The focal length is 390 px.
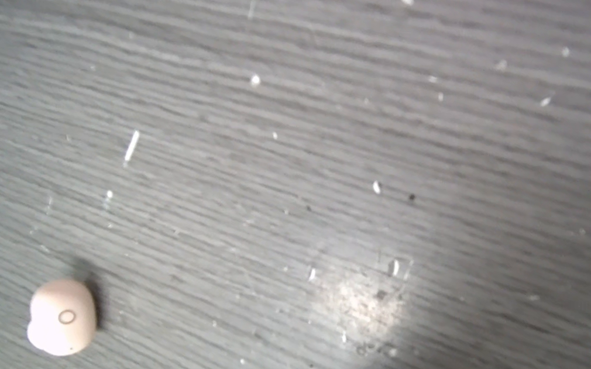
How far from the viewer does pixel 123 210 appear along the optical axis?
124 millimetres

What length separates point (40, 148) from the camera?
0.138 meters

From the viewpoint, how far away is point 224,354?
0.368 feet

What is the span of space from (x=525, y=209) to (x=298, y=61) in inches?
2.20

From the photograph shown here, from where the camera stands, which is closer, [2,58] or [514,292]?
[514,292]

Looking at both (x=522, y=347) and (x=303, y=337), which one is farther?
(x=303, y=337)

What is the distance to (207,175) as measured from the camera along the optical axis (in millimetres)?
108

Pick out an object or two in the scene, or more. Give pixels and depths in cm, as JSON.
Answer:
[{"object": "pale peach earbud", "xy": [60, 318], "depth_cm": 12.5}]

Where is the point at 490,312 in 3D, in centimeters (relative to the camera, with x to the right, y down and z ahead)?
(4.1, 2.5, 7.4)

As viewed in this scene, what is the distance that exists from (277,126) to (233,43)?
2.0cm

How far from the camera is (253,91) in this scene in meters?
0.098

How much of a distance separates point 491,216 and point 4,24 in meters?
0.141

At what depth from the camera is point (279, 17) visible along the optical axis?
93 mm

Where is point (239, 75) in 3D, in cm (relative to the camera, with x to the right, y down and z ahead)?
(-1.2, -2.2, 10.0)

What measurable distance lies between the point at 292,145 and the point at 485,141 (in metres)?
0.042

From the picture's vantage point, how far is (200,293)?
0.114 meters

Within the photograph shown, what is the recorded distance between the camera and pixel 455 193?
2.99 inches
